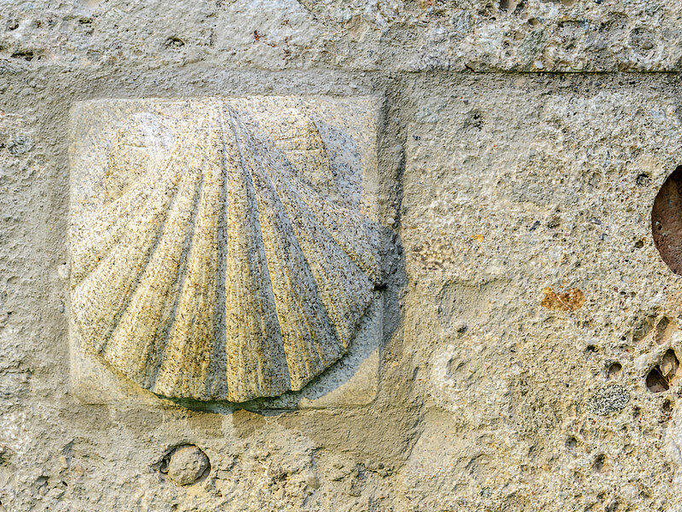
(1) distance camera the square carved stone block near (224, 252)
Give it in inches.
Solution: I'd say 16.5 inches.
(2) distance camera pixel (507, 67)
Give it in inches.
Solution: I'd say 17.9 inches.
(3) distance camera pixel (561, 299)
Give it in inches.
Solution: I'd say 17.6 inches.
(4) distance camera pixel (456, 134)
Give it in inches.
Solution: I'd say 18.0 inches.
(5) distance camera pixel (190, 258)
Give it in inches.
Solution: I'd say 16.6 inches.
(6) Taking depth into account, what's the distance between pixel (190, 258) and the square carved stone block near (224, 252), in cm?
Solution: About 1.6 centimeters apart.
